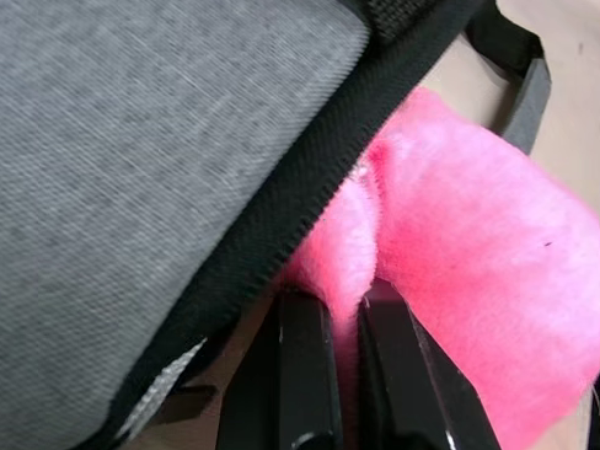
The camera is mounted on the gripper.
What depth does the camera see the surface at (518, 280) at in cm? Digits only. 9.2
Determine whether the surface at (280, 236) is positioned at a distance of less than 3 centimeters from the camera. nope
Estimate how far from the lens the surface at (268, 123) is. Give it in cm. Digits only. 7.2
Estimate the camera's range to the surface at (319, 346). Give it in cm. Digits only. 6.6
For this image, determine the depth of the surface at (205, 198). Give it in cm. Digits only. 6.6
